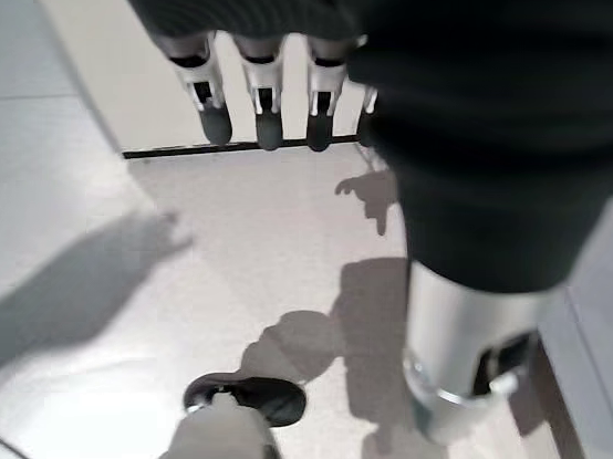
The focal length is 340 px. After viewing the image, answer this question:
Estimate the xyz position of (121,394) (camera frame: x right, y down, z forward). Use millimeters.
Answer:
(-275, 245, 483)

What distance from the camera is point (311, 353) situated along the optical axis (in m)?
0.553

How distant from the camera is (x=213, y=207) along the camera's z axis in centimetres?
62.4

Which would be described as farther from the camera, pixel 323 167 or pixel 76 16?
pixel 323 167

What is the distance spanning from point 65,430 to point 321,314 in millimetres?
411

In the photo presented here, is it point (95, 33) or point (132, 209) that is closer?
point (95, 33)

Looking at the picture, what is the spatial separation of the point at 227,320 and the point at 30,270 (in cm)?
32.0

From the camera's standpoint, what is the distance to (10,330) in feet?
1.622

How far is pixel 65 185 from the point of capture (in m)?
0.595

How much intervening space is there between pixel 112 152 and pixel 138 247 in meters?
0.192

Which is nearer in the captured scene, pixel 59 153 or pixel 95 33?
pixel 95 33

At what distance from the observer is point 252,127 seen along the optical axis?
637 mm

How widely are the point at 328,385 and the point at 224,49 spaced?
0.515m

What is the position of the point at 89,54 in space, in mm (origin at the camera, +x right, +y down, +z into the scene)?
(-272, -216, 445)

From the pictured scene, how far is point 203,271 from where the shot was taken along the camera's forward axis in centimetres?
57.7

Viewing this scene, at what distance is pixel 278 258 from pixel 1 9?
746mm

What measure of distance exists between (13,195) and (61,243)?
12.2cm

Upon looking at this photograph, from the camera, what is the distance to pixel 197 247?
592mm

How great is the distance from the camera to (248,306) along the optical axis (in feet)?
1.856

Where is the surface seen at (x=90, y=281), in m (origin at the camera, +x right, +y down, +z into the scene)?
(-0.350, 0.085, 0.540)

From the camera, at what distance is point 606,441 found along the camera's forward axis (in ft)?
1.405
